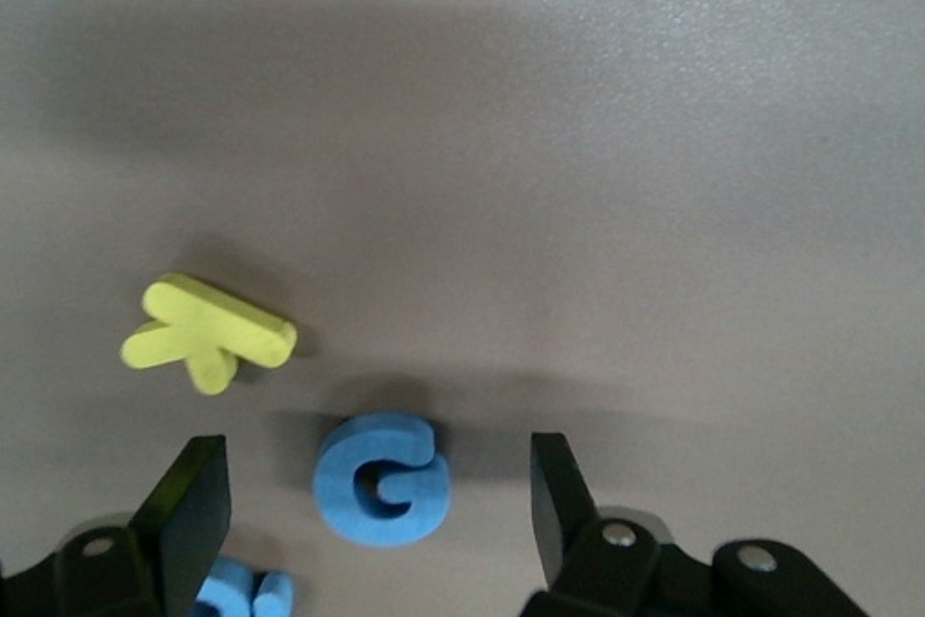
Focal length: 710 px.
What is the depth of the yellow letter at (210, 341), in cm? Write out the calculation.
Actual span ≈ 2.1 cm
Edges: (193, 382), (230, 295)
Span in pixels = √((230 − 193)² + (382 − 295)²) = 95 px
Depth = focal length × actual span / span in pixels = 710 × 2.1 / 95 = 15.7 cm
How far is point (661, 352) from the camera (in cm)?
15.8
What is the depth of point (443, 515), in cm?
16.3
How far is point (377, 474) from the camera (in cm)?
16.7
